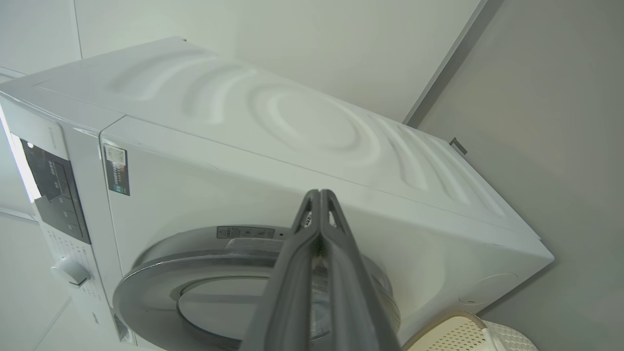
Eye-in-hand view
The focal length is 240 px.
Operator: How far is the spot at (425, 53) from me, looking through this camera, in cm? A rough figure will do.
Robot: Roughly 68 centimetres from the viewpoint.
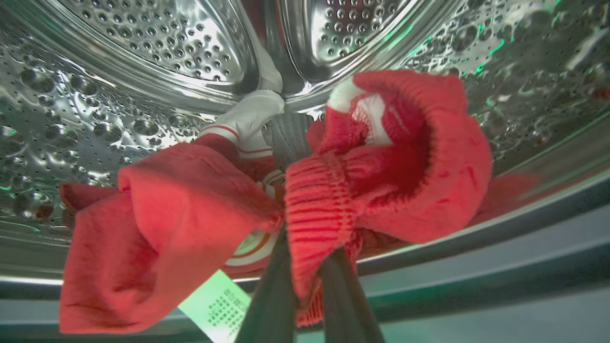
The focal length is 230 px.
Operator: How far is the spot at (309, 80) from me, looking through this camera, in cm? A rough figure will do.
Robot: Roughly 32 centimetres from the viewpoint.
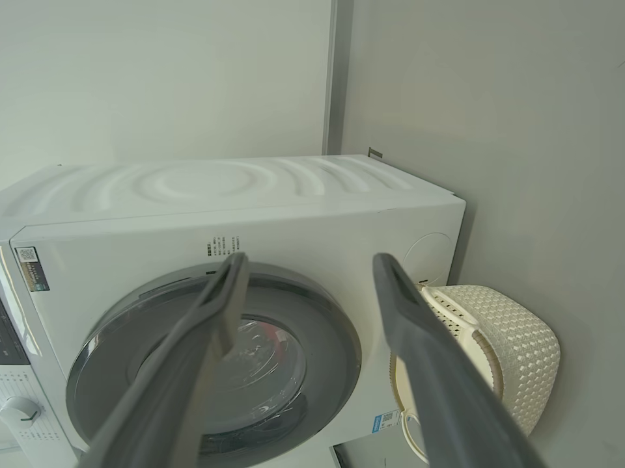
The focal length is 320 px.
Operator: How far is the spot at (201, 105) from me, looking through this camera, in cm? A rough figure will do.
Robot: Roughly 83 centimetres from the viewpoint.
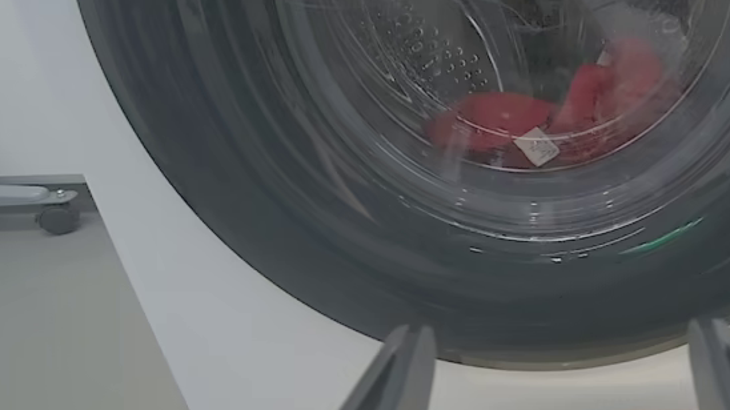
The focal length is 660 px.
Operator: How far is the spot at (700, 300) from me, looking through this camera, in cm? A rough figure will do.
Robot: Roughly 36 centimetres from the viewpoint.
